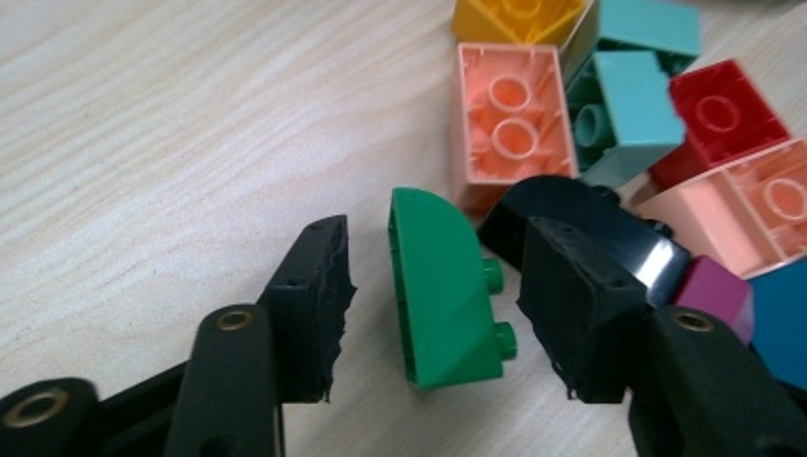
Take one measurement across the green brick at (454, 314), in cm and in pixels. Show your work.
Actual span: about 4.7 cm
Endpoints: (439, 197), (464, 384)
Span in the image = sqrt((464 - 439)^2 + (384 - 197)^2) = 189 px
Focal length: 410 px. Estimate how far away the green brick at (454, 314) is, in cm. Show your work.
Depth = focal length * actual span / span in the image = 410 * 4.7 / 189 = 10.2 cm
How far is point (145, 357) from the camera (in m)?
0.117
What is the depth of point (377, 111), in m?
0.147
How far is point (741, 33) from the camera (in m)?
0.169
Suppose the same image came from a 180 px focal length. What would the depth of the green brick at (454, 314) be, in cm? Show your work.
Depth = focal length * actual span / span in the image = 180 * 4.7 / 189 = 4.5 cm
